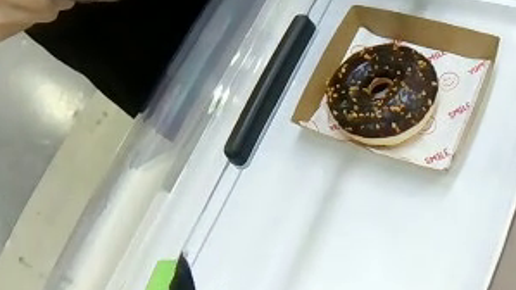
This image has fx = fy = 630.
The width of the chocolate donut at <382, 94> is 9.2 centimetres.
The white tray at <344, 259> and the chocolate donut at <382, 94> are 13.8 centimetres apart.
